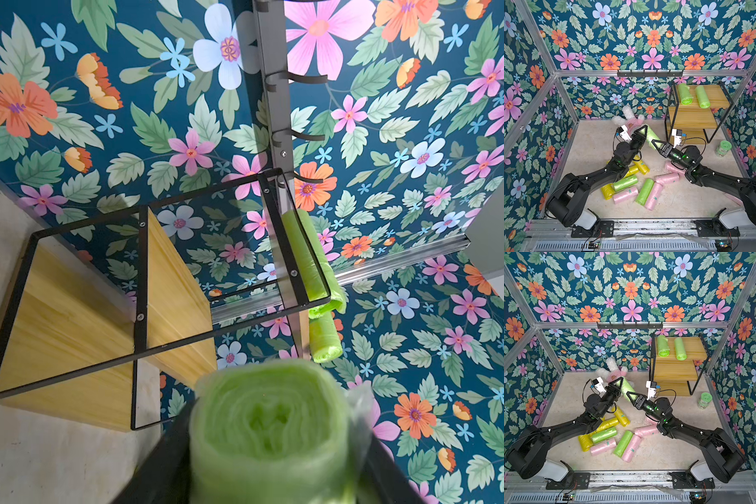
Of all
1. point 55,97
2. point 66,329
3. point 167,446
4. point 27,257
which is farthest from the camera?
point 66,329

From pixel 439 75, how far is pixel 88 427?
29.33 inches

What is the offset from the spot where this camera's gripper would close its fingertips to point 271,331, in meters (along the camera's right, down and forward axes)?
(0.051, 0.166, 0.718)

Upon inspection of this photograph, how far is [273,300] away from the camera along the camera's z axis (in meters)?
0.848

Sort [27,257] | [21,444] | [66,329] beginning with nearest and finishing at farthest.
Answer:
[21,444] < [27,257] < [66,329]

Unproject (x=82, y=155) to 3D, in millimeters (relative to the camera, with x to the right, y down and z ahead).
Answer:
(-245, -133, 435)

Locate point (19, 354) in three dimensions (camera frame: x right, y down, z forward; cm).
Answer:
(-27.2, 11.3, 35.3)

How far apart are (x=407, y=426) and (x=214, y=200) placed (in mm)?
647

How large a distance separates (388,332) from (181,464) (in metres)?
0.792

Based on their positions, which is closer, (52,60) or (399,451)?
(52,60)

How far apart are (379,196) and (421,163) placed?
10.2 cm

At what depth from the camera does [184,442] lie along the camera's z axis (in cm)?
7.7

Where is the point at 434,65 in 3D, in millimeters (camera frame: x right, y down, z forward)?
(278, -265, 409)

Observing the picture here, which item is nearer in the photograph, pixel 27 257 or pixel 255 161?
pixel 27 257

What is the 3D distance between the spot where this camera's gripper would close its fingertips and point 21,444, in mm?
391

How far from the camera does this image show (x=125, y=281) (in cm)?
66.2

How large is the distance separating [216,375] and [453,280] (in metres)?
0.920

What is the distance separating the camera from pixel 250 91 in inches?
16.26

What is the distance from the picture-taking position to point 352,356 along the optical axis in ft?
2.402

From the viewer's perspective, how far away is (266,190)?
39.3cm

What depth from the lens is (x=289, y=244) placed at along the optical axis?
1.112 ft

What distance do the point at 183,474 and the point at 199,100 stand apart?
16.85 inches

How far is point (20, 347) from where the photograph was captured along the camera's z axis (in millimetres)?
356

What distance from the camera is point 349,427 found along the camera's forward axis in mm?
69

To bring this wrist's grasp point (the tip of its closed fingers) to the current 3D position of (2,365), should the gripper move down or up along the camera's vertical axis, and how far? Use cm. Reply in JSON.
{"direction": "down", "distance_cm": 6.5}

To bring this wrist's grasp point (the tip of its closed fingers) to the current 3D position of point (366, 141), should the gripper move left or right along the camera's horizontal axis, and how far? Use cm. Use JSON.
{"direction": "right", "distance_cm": 20.1}
